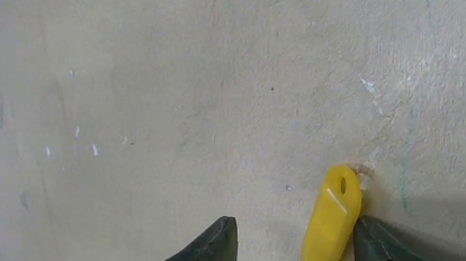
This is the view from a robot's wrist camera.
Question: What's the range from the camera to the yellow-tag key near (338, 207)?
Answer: 14.6 centimeters

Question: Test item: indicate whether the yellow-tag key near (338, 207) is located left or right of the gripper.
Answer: Right

